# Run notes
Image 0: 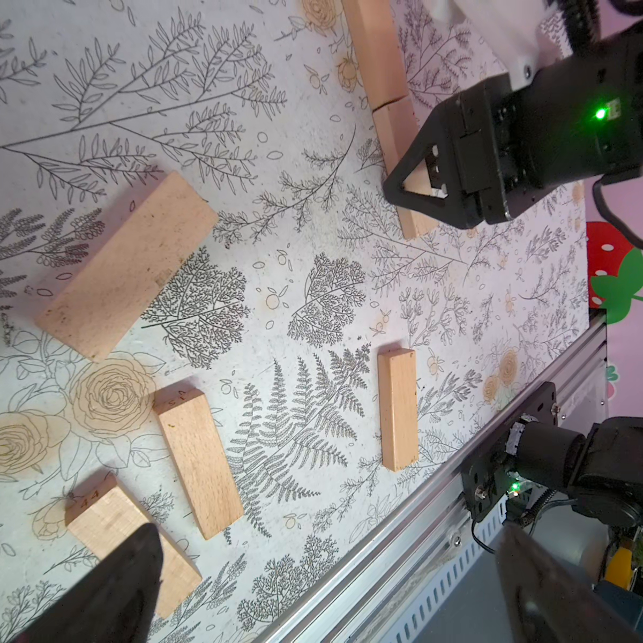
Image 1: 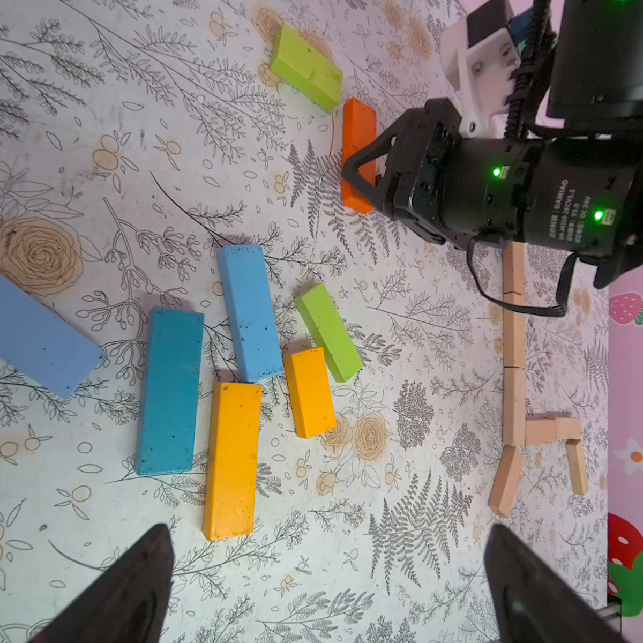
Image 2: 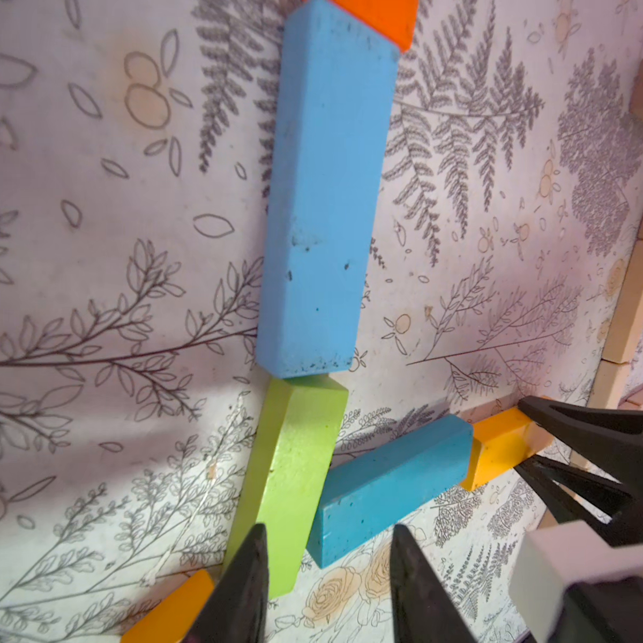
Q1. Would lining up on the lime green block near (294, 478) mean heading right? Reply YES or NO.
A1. NO.

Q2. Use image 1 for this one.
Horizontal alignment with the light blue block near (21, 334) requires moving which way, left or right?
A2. The answer is left.

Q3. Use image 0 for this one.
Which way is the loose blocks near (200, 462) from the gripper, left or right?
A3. Left.

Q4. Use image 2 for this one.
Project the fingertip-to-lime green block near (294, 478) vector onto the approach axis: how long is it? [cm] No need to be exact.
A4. Roughly 2 centimetres ahead of the tips.

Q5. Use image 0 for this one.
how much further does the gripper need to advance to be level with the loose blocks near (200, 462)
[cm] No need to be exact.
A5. That'd be 8 centimetres.

